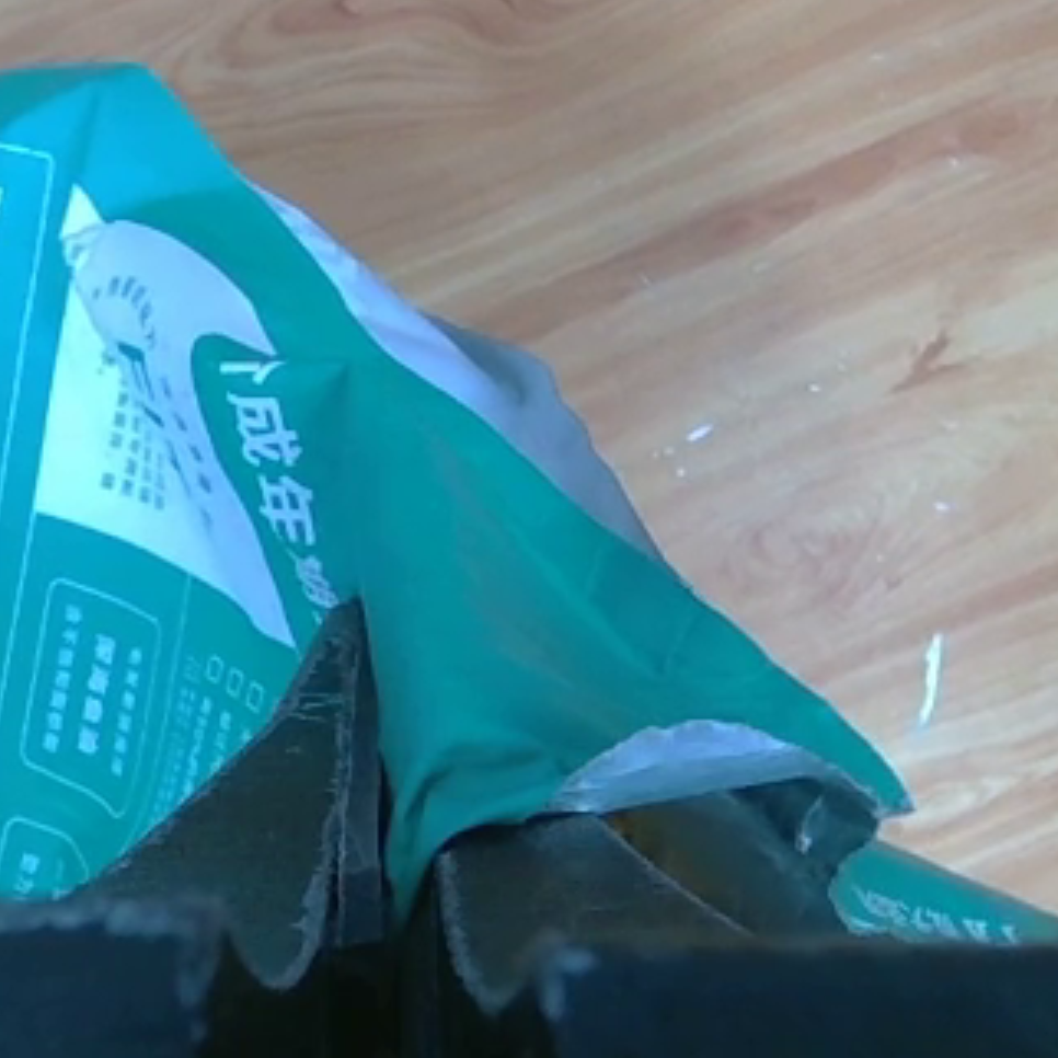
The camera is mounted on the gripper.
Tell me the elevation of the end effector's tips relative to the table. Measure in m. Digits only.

0.287

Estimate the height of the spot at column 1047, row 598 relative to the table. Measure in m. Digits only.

0.000

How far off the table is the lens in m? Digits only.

0.436

